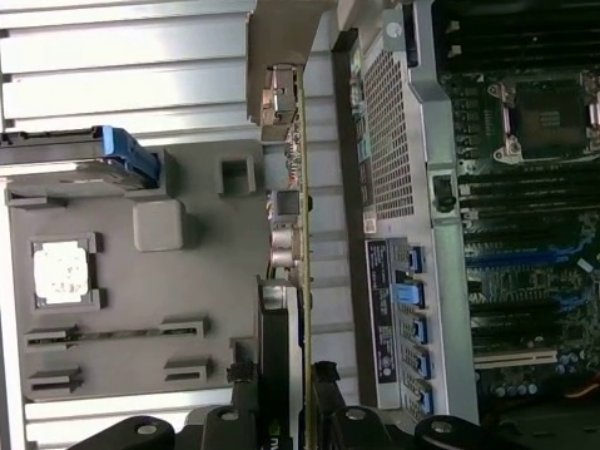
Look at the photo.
Q: how far away is the spot at x=4, y=203 from the camera in this shot
A: 40.3 cm
Q: Please estimate how far the spot at x=181, y=303 lies from the spot at x=67, y=78.
A: 22.1 cm
Q: how far apart the spot at x=4, y=203 and the spot at x=322, y=45
A: 30.8 cm
Q: The spot at x=377, y=435 vs the spot at x=67, y=78, which is nearer the lens?
A: the spot at x=377, y=435
Q: Next, the distance between the spot at x=6, y=222 and the spot at x=64, y=381.
A: 14.4 cm
Q: What is the depth value of the spot at x=64, y=381?
A: 37.8 cm
